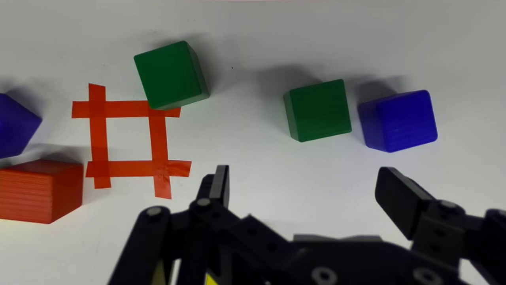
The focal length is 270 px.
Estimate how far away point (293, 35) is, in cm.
28.7
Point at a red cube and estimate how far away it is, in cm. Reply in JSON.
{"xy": [25, 194], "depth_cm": 25.3}
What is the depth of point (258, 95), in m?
0.29
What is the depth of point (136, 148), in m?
0.30
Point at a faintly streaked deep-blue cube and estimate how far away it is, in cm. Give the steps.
Pixel: (408, 121)
Endpoints: (392, 95), (404, 149)
Size in the image = sqrt((404 - 392)^2 + (149 - 95)^2) = 55 px
Physical size: about 5.1 cm
Distance from the camera = focal length * physical size / size in the image = 270 * 5.1 / 55 = 25.0 cm
